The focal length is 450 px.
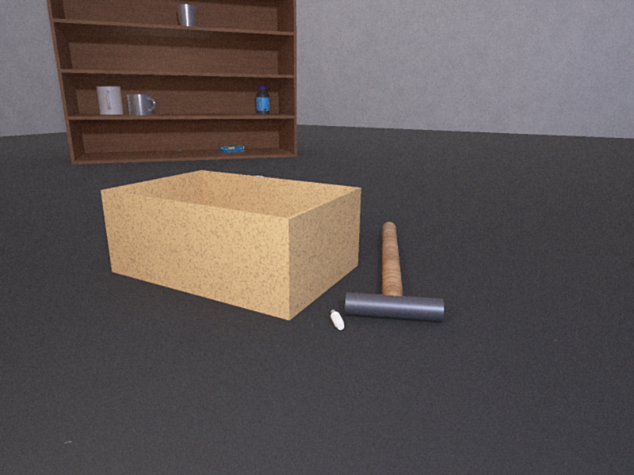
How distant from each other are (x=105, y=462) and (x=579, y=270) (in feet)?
2.161

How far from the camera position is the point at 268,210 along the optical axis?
727 mm

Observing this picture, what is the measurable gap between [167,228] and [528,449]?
0.452 m

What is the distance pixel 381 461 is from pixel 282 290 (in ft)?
0.752

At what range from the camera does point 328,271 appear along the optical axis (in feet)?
1.924

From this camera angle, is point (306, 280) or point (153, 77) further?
point (153, 77)

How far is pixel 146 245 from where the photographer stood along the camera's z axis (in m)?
0.594

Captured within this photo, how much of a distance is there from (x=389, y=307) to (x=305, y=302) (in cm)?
10.3

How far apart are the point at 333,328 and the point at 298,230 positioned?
0.378 ft

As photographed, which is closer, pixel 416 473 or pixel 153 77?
pixel 416 473

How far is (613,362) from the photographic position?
43.5 cm

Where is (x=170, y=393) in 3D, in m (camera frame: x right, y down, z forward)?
(-0.126, 0.135, 0.383)

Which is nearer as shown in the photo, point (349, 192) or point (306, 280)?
point (306, 280)

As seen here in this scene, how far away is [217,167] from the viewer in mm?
1579

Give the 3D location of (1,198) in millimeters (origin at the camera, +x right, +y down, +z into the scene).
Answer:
(-769, -96, 1084)

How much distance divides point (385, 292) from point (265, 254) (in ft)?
0.497

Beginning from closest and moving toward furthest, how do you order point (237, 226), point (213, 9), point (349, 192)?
point (237, 226) → point (349, 192) → point (213, 9)

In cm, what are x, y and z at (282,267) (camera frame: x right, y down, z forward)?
(-3.8, 3.3, 49.5)

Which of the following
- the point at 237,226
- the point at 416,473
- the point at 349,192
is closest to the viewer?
the point at 416,473

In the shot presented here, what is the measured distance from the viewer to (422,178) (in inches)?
55.44

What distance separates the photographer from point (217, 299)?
557 millimetres

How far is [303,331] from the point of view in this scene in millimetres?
487

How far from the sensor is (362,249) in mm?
748
